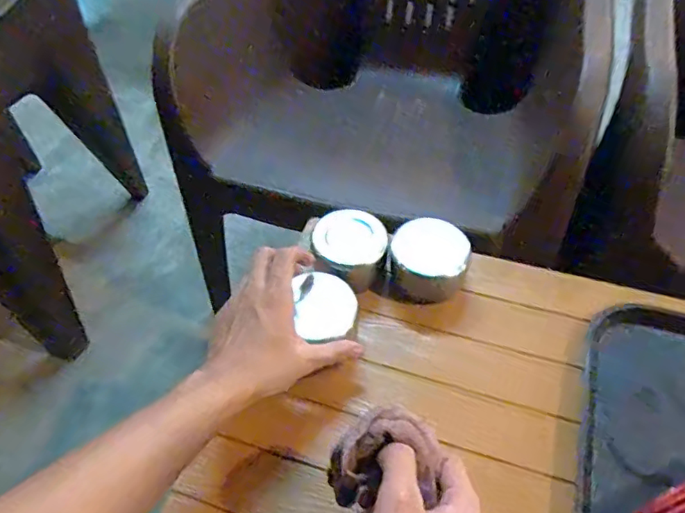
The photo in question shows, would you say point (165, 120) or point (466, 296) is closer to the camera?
point (466, 296)

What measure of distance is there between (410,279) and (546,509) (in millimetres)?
247

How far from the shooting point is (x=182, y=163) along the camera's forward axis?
798mm

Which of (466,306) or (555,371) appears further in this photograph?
(466,306)

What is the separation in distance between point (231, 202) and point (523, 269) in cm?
44.7

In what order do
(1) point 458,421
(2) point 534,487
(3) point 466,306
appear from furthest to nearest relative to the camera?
(3) point 466,306 → (1) point 458,421 → (2) point 534,487

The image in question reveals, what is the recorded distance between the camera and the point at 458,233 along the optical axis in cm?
57.3

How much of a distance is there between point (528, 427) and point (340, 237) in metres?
0.257

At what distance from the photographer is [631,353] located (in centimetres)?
52.6

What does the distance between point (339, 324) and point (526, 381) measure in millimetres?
192

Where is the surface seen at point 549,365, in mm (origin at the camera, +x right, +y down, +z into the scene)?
(200, 106, 534)

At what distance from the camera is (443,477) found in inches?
14.44

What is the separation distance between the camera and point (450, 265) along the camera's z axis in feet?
1.863

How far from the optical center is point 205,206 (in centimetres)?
84.5

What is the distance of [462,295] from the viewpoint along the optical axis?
23.37 inches

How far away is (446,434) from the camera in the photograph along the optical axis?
1.616 feet

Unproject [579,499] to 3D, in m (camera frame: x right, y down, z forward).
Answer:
(0.190, 0.196, 0.445)

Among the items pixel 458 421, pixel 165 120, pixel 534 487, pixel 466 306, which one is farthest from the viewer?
pixel 165 120

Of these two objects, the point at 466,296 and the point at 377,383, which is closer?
the point at 377,383

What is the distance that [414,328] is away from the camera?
57.7 centimetres

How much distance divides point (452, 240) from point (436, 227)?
0.80 inches

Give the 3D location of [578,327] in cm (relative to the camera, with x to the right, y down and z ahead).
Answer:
(23.3, 7.0, 54.4)
